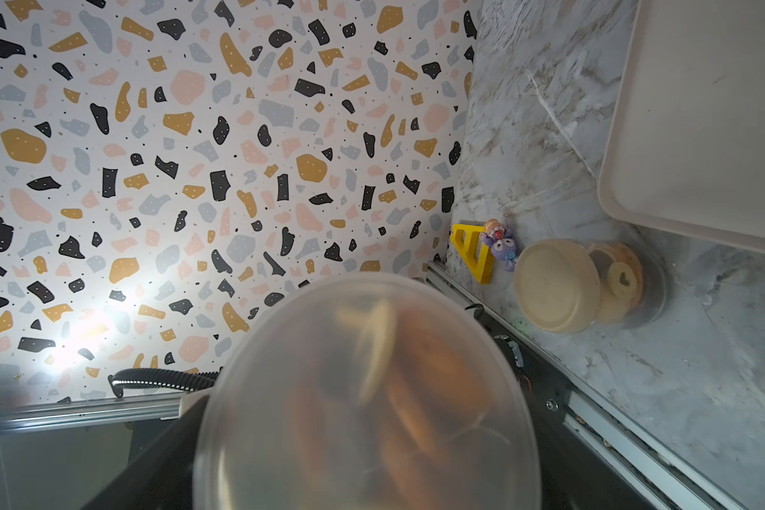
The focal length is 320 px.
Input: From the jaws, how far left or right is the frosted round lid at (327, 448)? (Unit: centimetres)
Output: left 1.0 cm
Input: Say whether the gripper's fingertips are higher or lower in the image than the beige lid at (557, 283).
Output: lower
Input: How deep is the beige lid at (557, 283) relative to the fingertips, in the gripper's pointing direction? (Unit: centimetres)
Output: 17.7 cm
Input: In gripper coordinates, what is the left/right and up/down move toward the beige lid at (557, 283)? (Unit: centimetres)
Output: right 16.9 cm, down 8.3 cm
